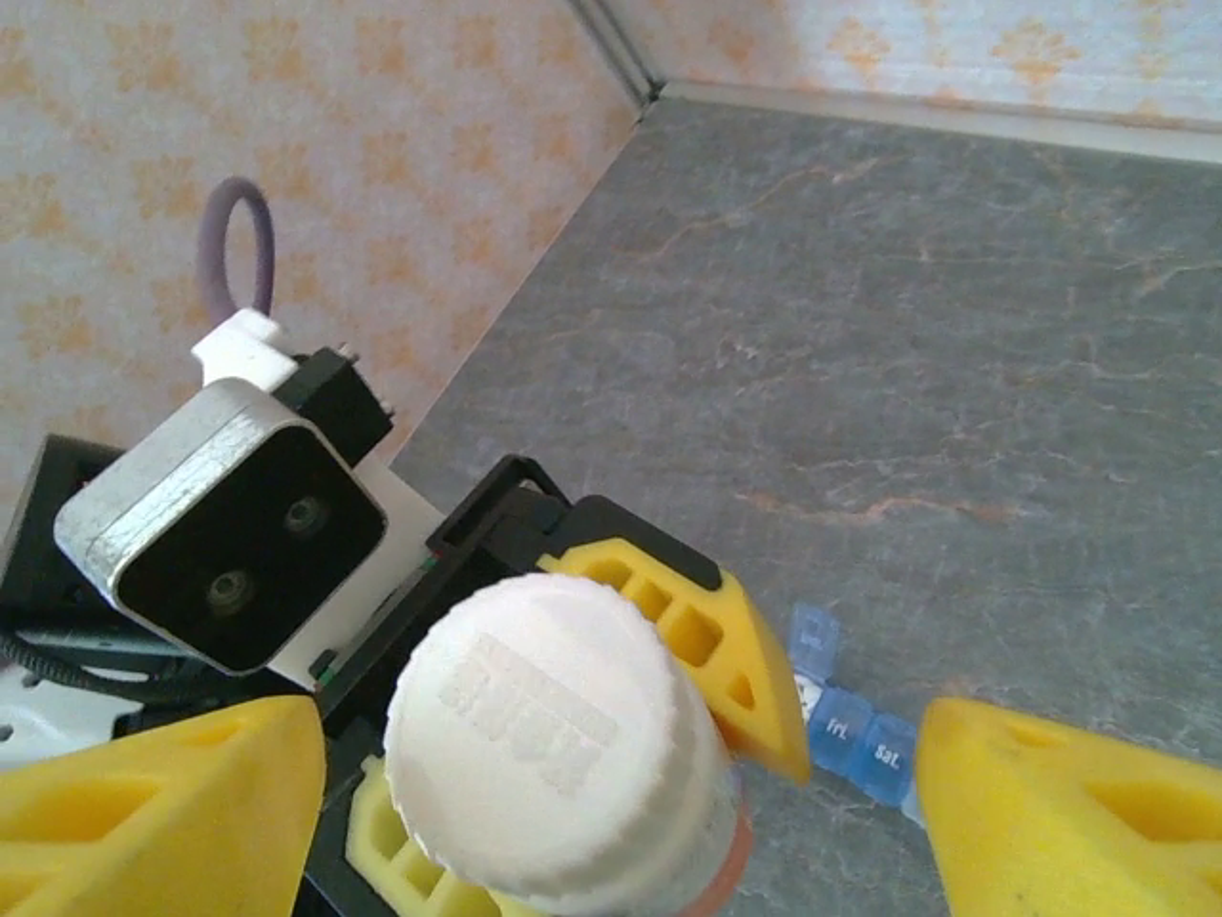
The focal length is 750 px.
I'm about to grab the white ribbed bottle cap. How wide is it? roughly 3.9 centimetres
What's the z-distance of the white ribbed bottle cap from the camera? roughly 9.6 centimetres
